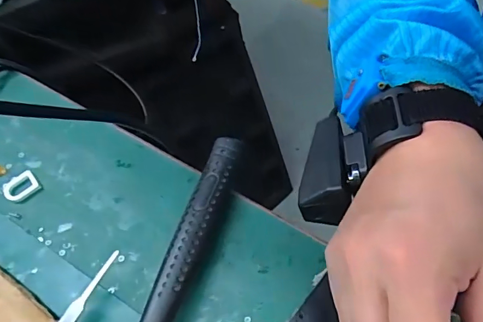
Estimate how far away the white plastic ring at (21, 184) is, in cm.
28.2
